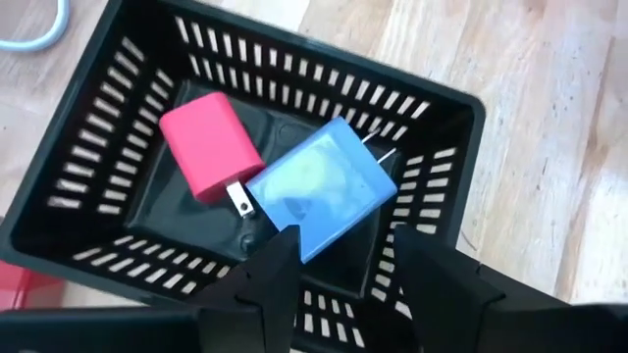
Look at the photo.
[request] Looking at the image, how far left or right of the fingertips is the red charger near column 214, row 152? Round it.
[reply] 5cm left
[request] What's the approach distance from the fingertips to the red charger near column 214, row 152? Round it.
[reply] 4cm
